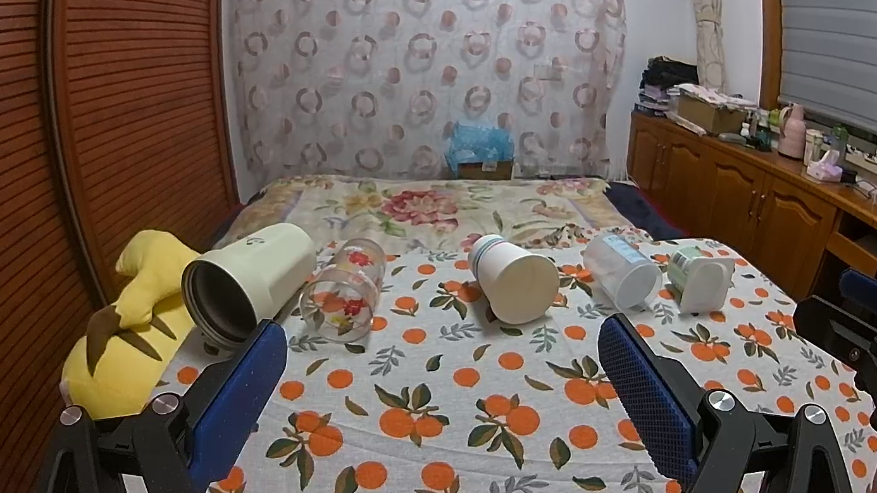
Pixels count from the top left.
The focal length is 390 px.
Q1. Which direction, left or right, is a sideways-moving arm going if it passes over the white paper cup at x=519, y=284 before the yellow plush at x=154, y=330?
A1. left

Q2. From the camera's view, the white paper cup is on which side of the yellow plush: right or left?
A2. right

